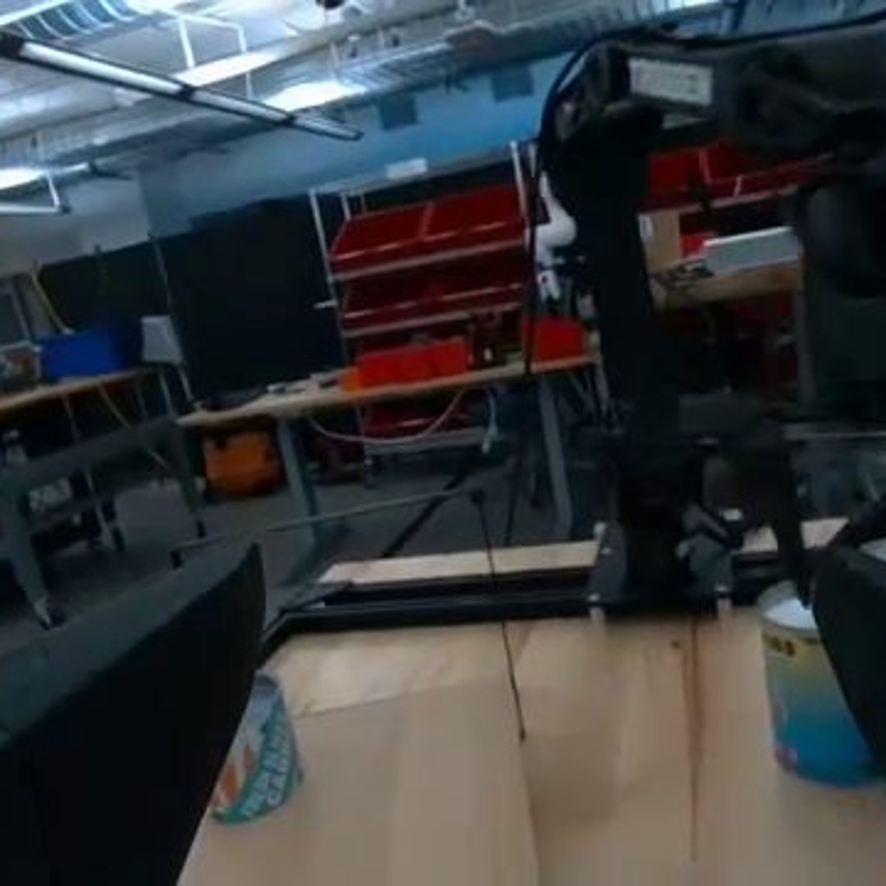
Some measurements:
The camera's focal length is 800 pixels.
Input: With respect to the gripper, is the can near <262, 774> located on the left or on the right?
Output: left
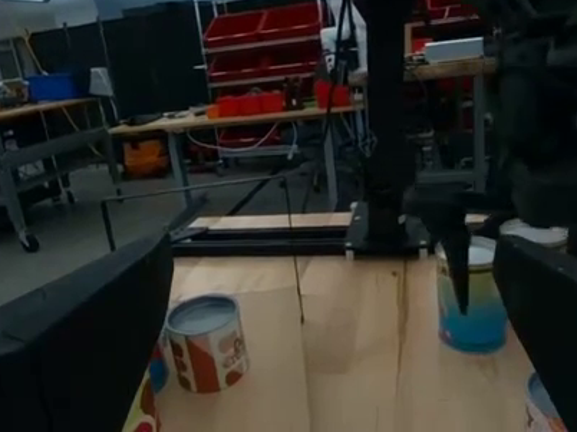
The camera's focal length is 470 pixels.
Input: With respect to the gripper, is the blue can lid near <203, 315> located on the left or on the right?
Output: left
